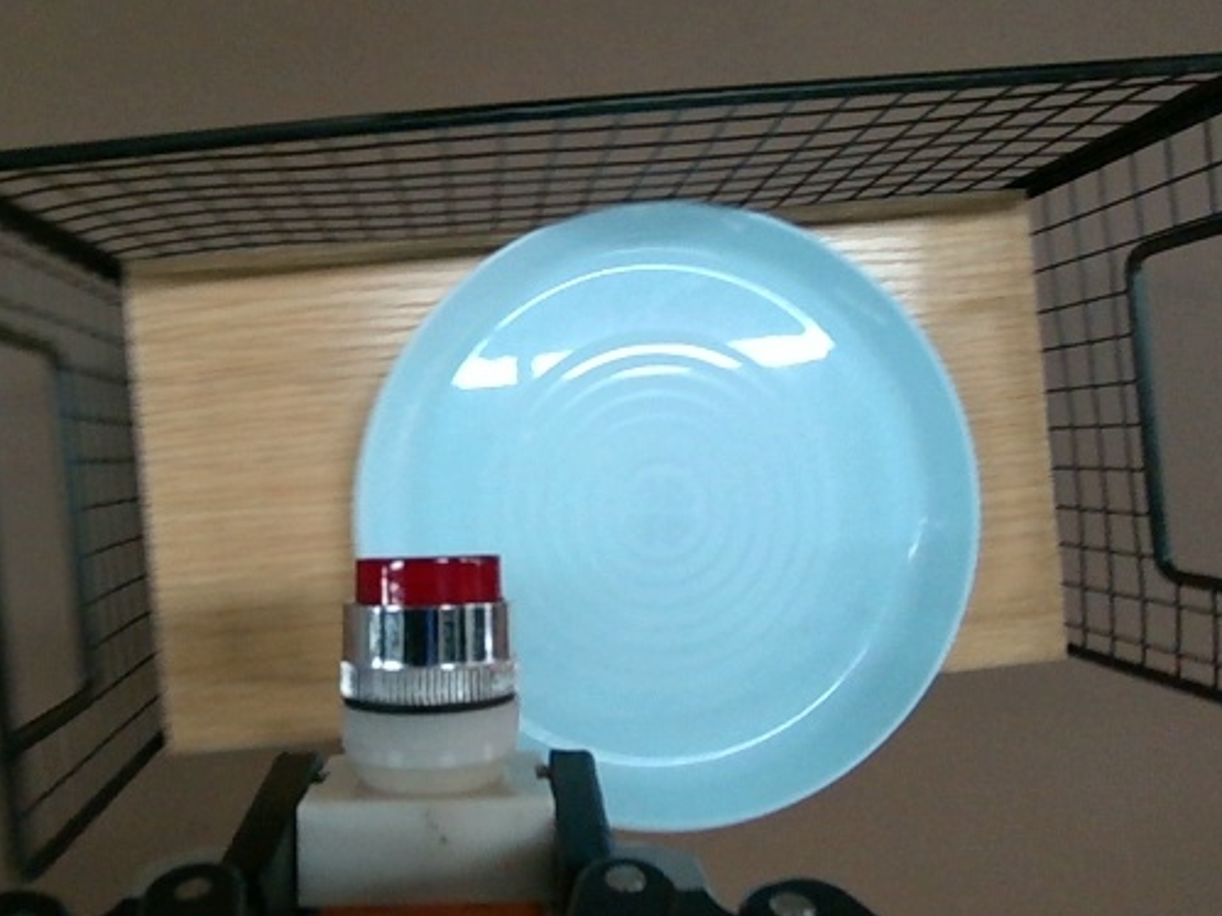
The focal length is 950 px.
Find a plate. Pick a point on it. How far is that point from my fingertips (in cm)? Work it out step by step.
Where the fingertips would meet: pixel (435, 805), depth ≈ 16.4 cm
Plate: pixel (669, 405), depth ≈ 28.5 cm
Ahead = object depth - fingertip depth = 28.5 - 16.4 = 12.1 cm
Right of the fingertips ≈ 6.3 cm
Down from the fingertips ≈ -7.5 cm
Distance = √(ahead² + right² + down²) = √(12.1² + 6.3² + (-7.5)²) = 15.6 cm
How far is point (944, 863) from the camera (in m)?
0.47
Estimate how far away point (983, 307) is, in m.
0.30
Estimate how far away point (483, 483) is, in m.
0.28
